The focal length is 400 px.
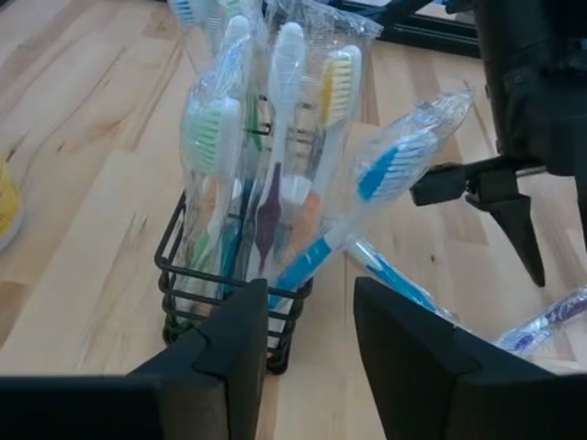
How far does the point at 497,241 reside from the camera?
0.366m

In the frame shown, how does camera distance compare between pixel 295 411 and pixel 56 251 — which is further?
pixel 56 251

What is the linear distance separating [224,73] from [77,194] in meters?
0.234

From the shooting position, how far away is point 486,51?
0.844 ft

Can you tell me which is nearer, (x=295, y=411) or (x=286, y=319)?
(x=286, y=319)

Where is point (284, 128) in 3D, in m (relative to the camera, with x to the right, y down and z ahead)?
(-0.004, -0.037, 0.162)

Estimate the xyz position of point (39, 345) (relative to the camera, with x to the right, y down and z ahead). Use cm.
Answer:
(-16.2, 8.0, 24.3)

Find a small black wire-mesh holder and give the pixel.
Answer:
(234, 287)

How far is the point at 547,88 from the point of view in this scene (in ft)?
0.754

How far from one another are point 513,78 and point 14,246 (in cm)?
35.7

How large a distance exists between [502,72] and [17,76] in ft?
1.502

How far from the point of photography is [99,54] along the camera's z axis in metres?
0.461

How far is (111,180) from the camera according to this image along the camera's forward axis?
34.0 cm

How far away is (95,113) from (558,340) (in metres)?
0.459

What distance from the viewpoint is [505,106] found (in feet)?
0.834

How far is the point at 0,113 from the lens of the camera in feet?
1.216

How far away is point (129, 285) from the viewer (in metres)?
0.280

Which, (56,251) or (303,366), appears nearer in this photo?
(303,366)
